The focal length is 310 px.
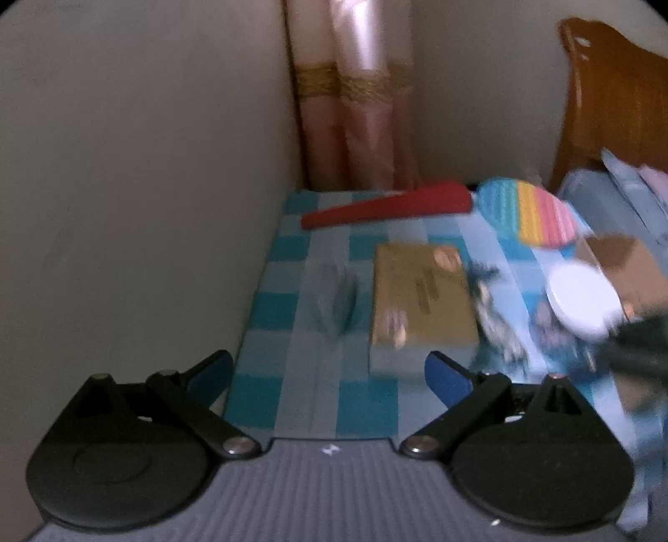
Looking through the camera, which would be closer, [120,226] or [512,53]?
[120,226]

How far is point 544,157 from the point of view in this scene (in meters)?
0.99

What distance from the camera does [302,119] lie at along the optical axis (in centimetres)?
56.4

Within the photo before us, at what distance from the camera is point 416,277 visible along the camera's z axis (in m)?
0.28

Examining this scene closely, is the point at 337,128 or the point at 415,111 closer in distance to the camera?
the point at 337,128

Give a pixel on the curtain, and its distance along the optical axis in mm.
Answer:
(358, 96), 458 mm

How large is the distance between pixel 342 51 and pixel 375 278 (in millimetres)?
401

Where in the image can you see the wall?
(146, 167)

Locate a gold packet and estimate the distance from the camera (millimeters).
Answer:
(421, 296), 268 millimeters

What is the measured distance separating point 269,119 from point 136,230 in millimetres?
320

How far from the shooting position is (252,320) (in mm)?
344

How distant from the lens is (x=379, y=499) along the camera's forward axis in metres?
0.04

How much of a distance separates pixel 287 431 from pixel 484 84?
1178mm

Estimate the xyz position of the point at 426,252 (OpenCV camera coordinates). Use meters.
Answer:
(0.097, -0.027, 0.309)

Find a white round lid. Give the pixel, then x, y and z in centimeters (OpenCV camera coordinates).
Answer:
[580,300], at (24.2, 2.2, 23.1)

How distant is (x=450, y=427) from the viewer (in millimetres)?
63

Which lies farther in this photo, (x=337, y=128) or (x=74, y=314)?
(x=337, y=128)

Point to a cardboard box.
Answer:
(626,263)

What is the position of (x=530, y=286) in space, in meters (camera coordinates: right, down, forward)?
(0.254, 0.010, 0.338)

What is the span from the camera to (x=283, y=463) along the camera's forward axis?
2.12 inches

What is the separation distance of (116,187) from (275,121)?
0.35 metres

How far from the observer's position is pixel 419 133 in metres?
1.04

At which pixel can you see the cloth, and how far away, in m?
(292, 334), 0.327 m
